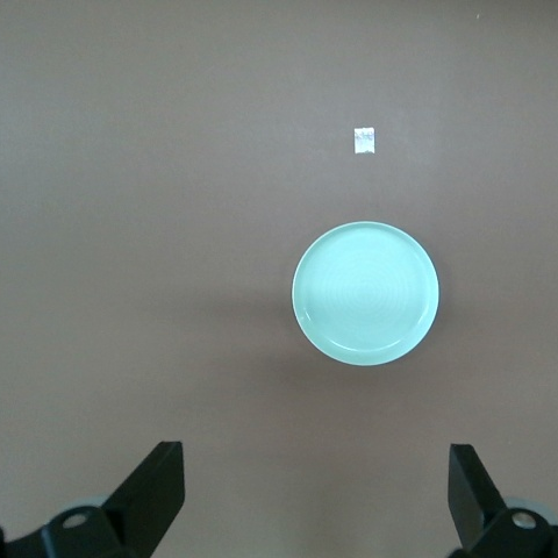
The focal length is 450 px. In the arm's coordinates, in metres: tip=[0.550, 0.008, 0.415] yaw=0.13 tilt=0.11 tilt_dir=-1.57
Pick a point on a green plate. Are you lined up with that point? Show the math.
Green plate: pixel (364, 291)
Where the gripper would land: (343, 269)
Gap right in the picture ≈ 0.028 m
Gap up in the picture ≈ -0.028 m
Picture right, in the arm's axes = (cos(yaw), sin(yaw)) = (cos(0.13), sin(0.13)) = (0.992, 0.130)
Picture up, in the arm's axes = (-sin(yaw), cos(yaw)) = (-0.130, 0.992)
Move = gap right * picture right + gap up * picture up = 0.028 * (0.992, 0.130) + (-0.028) * (-0.130, 0.992) = (0.031, -0.024) m
New position = tip + move = (0.550, 0.008) + (0.031, -0.024) = (0.581, -0.016) m
Length of the move = sqrt(0.031^2 + (-0.024)^2) = 0.039 m
Lined up (within 0.02 m)? 0.039 >= 0.02, so no
